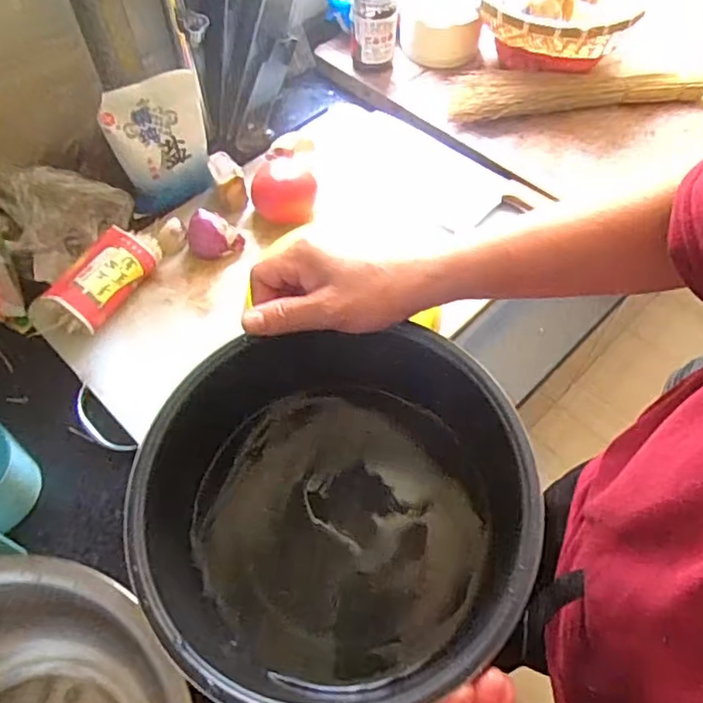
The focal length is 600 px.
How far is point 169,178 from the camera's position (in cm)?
69.1

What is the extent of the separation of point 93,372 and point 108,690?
28.0 centimetres

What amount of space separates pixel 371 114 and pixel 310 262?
51.2 cm

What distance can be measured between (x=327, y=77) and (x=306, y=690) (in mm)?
784

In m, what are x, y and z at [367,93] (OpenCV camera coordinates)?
(0.022, -0.355, 0.827)

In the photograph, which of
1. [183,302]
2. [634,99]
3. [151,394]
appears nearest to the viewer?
[151,394]

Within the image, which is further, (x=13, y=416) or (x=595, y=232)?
(x=13, y=416)

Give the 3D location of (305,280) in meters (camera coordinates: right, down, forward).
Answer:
(-0.028, -0.043, 0.369)

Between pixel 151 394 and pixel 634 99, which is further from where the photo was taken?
pixel 634 99

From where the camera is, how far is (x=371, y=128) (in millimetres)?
775

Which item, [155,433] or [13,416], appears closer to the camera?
[155,433]

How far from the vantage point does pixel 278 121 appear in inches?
32.03

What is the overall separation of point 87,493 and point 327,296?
34.2 centimetres

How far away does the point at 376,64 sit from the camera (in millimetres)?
822

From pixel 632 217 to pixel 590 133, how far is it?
494mm

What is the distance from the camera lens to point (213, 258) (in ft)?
2.197

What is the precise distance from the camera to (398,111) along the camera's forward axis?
0.804 meters

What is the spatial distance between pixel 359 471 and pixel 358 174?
0.392m

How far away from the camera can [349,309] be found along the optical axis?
35.9cm

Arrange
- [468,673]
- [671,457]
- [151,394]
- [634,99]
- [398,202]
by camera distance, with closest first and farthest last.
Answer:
[671,457]
[468,673]
[151,394]
[398,202]
[634,99]

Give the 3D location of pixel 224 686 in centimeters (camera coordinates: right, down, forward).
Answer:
(-6.4, 16.9, 30.4)

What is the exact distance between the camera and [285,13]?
0.760 metres

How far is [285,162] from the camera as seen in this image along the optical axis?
69.0 cm
